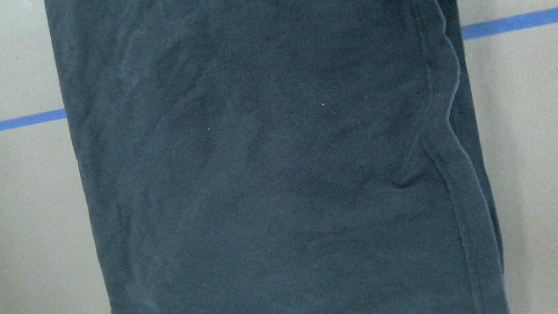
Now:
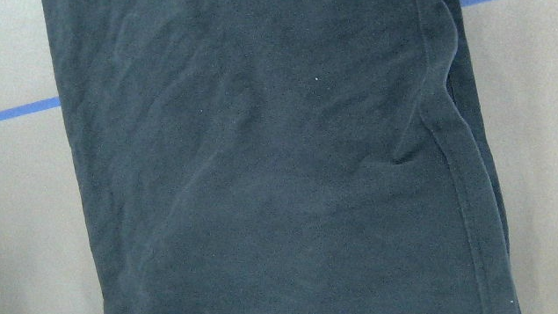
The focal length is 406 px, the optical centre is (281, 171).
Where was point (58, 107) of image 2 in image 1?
[60, 120]
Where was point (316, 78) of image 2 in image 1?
[323, 104]
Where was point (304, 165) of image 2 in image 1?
[310, 186]
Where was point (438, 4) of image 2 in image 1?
[442, 40]
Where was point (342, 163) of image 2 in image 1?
[347, 185]
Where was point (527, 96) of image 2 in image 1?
[524, 127]
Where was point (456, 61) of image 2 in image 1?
[458, 92]
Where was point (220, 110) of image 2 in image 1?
[228, 130]
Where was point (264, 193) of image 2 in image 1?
[271, 212]
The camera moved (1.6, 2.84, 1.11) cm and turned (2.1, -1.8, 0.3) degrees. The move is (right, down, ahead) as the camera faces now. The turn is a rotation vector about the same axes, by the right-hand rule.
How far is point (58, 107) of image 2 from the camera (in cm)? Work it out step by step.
In image 1: (60, 120)
Lens distortion: small
With the camera's turn undone = (60, 120) rotated by (-2.1, 1.8, -0.3) degrees = (77, 137)
Shift in y = 137 - 107 = 30 px
Pixels from centre = 137 - 171 = -34 px
Depth = (focal length * move down - pixels from centre * move ahead) / shift = (406 * 2.84 - (-34) * 1.11) / 30 = (1153.04 - (-37.74)) / 30 = 1190.78 / 30 = 39.7 cm
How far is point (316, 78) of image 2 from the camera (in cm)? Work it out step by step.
In image 1: (323, 104)
Lens distortion: small
With the camera's turn undone = (323, 104) rotated by (-2.1, 1.8, -0.3) degrees = (335, 119)
Shift in y = 119 - 78 = 41 px
Pixels from centre = 119 - 171 = -52 px
Depth = (focal length * move down - pixels from centre * move ahead) / shift = (406 * 2.84 - (-52) * 1.11) / 41 = (1153.04 - (-57.72)) / 41 = 1210.76 / 41 = 29.5 cm
